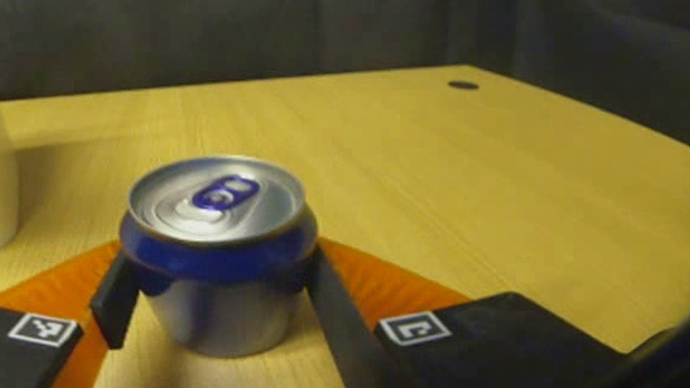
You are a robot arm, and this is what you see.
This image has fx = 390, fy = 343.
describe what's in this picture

A gripper with black and orange fingers is around a blue and silver drink can on a wooden table, with part of a pale object at the left edge and a dark backdrop behind.

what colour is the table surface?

It's a light yellowish wood colour.

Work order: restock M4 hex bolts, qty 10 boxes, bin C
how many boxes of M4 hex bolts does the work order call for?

10 boxes

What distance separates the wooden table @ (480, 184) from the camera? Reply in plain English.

It's 13.5 inches away.

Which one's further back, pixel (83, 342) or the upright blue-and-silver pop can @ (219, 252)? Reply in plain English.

The upright blue-and-silver pop can @ (219, 252) is the farther one.

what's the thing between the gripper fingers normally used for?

It's a drink can, used for holding a beverage.

